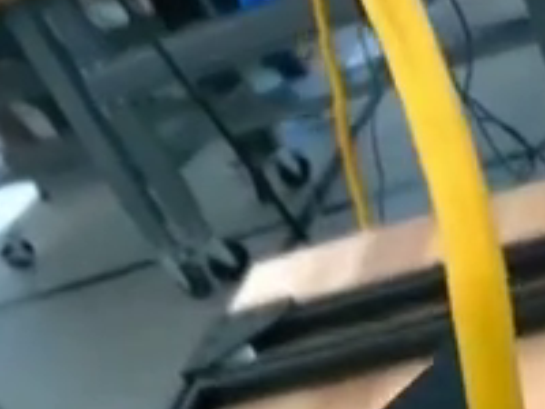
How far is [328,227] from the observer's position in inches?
104.36

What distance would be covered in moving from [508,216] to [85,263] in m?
2.906

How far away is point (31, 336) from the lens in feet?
9.927

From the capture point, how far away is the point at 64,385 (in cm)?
259.0

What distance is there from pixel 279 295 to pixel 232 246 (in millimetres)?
2075

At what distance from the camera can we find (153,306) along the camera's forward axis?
277.9 cm

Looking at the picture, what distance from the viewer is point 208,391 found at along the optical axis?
55.4cm

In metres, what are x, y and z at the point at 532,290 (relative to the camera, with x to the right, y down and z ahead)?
(0.143, 0.048, 0.471)

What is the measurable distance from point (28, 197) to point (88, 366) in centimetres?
93.5

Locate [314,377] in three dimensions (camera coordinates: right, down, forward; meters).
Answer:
(0.026, 0.101, 0.525)

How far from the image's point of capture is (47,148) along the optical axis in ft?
10.961

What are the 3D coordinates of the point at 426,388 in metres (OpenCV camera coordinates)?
(0.014, 0.017, 0.082)

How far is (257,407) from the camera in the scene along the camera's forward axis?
0.540 m

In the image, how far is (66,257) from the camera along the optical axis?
354.3 cm

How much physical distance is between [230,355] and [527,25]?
164.1 centimetres

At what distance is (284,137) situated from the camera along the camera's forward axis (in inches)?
126.90
